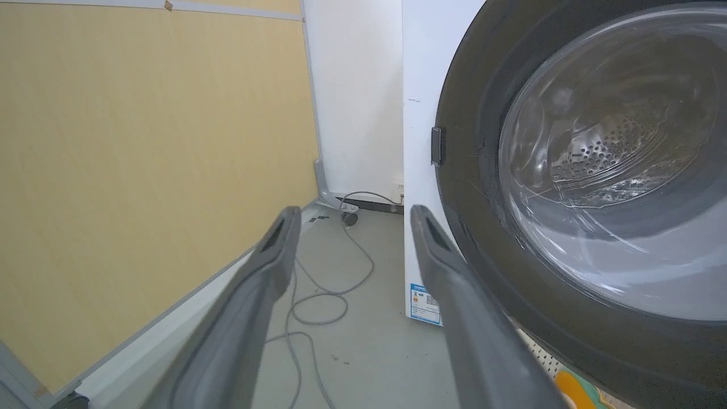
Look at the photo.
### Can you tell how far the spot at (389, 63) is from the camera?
I'd estimate 95.1 centimeters.

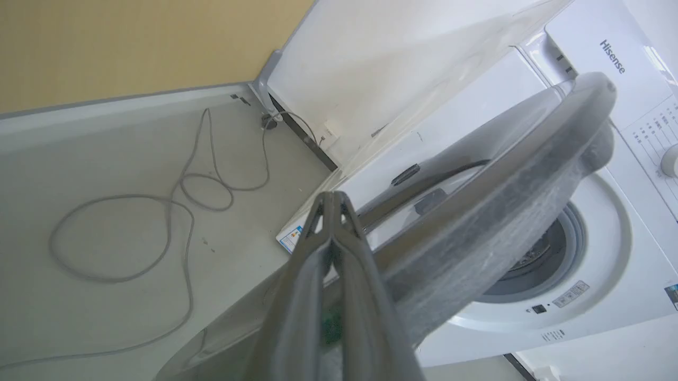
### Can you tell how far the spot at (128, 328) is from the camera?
I'd estimate 48.4 centimeters.

